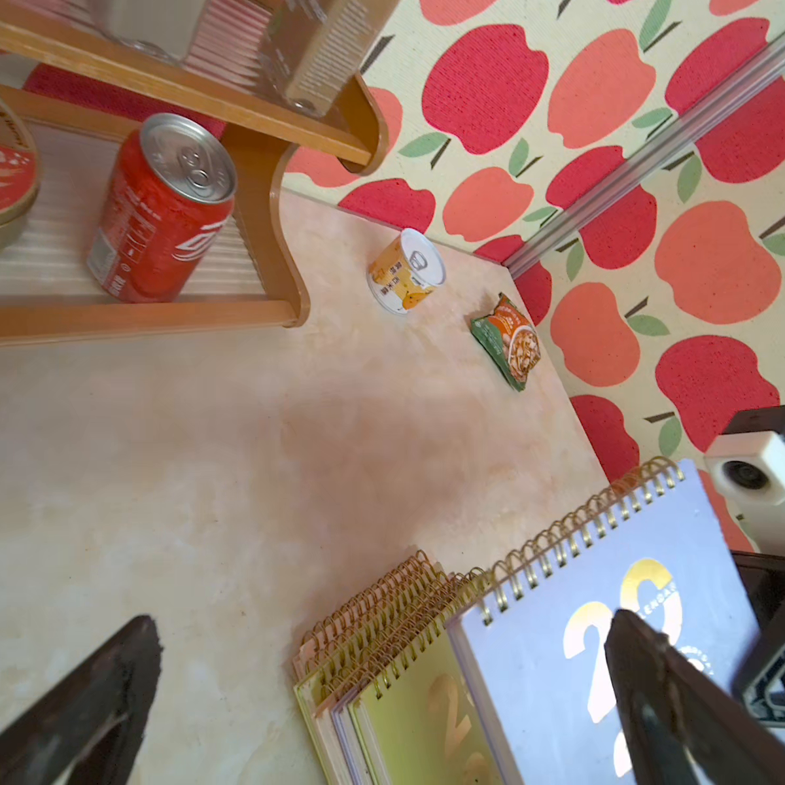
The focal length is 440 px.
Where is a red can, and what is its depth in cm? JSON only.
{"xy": [171, 189], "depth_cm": 23.3}
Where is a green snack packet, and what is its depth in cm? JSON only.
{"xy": [503, 331], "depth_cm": 64.5}
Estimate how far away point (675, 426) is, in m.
0.724
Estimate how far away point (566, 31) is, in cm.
50.4
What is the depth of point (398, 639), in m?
0.289
